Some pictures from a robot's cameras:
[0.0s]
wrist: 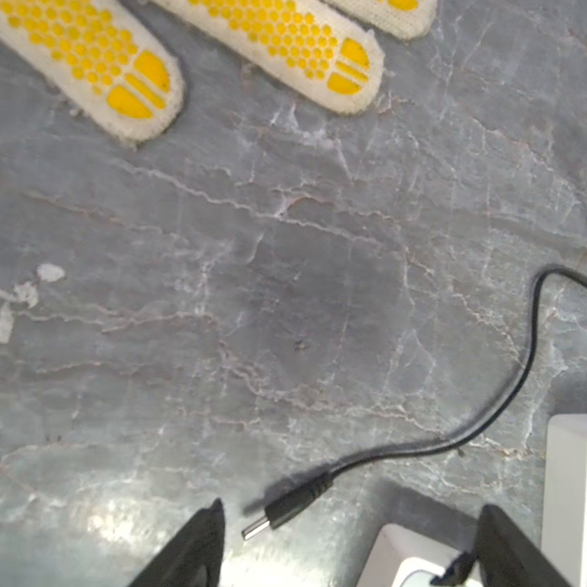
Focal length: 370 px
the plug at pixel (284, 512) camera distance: 5.4in
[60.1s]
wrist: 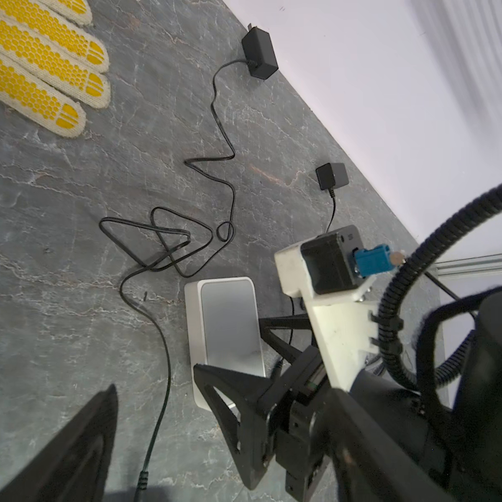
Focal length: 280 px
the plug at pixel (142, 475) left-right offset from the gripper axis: left 2.0in
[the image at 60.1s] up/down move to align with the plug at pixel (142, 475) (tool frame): down 5.7in
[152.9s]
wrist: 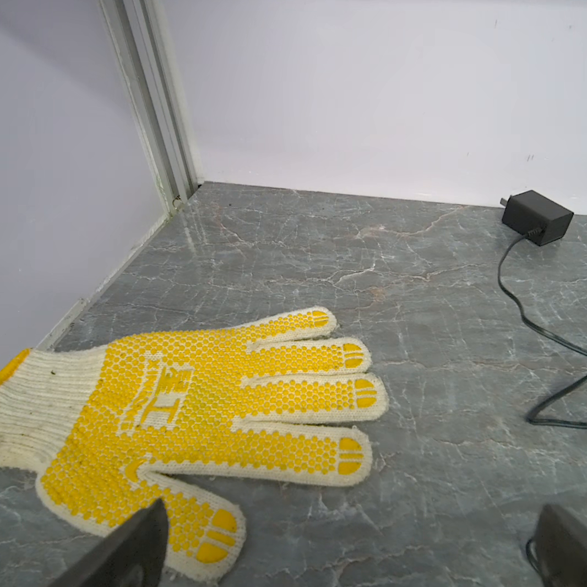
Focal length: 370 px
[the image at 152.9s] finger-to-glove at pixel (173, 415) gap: 6.1in
